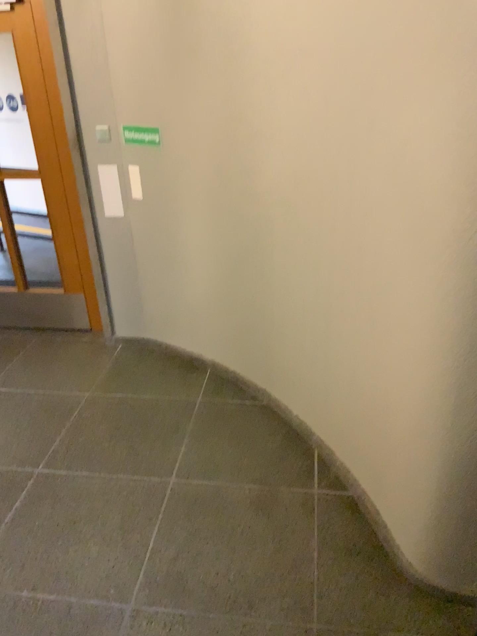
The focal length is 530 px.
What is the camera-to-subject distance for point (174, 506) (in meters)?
2.54

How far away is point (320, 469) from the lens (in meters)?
2.71

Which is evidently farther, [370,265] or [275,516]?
[275,516]

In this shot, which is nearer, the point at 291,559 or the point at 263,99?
the point at 291,559

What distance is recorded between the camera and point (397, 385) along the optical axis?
2.01 metres

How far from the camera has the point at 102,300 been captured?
150 inches

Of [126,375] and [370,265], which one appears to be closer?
[370,265]

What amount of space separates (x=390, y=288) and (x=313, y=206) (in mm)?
612

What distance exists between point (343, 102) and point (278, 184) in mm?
604

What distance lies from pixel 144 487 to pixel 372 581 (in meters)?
1.16

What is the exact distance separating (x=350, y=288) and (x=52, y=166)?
237 centimetres

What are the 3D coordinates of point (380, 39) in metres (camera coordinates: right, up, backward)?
(0.48, 0.90, -1.75)

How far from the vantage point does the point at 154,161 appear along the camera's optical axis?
10.5ft

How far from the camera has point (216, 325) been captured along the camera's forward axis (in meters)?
3.40

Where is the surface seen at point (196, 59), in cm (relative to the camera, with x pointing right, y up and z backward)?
(-21, 130, -273)

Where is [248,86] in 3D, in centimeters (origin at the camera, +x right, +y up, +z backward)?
(5, 107, -253)

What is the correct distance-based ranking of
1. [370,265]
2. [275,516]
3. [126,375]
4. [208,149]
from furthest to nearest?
[126,375]
[208,149]
[275,516]
[370,265]

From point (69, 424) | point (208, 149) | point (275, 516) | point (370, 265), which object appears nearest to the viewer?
point (370, 265)

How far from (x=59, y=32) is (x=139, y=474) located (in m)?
2.60

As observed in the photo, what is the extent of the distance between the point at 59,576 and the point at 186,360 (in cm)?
172

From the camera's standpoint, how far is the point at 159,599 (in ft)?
6.95

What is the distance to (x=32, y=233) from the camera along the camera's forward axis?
3900 mm

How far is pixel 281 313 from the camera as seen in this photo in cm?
283
